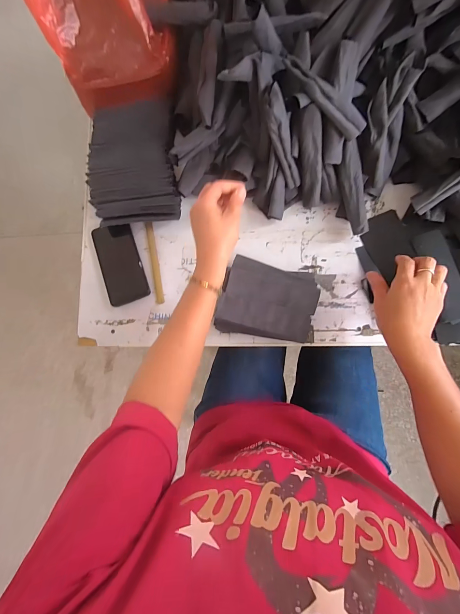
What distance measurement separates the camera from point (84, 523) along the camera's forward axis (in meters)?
0.24

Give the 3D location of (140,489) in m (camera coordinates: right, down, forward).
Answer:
(-0.086, 0.176, 0.272)

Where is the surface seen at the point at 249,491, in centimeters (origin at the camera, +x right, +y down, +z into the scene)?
(1.8, 17.7, 27.0)

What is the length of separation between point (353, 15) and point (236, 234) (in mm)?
354

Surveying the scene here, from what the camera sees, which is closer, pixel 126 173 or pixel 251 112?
pixel 251 112

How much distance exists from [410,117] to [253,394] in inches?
21.58

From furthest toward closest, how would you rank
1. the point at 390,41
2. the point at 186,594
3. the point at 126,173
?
the point at 126,173, the point at 390,41, the point at 186,594

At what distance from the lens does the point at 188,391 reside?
1.269 ft

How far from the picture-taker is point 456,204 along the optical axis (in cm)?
44.4

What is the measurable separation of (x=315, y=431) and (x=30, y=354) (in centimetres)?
142.8

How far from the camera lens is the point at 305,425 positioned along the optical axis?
452 millimetres

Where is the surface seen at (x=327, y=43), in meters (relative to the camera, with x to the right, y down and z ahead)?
(0.141, -0.380, 0.406)

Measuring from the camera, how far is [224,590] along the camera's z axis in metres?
0.20

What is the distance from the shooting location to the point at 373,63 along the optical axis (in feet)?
1.45

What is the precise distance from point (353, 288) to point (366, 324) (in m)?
0.07

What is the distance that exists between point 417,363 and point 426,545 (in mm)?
195

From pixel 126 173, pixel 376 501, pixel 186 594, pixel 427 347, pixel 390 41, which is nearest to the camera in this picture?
pixel 186 594

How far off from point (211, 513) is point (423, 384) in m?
0.30

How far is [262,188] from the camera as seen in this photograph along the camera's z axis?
1.646 ft

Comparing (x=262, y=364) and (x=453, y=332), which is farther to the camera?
(x=262, y=364)

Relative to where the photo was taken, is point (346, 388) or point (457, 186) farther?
point (346, 388)

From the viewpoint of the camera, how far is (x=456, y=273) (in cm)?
45.6

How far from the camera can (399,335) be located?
386 millimetres
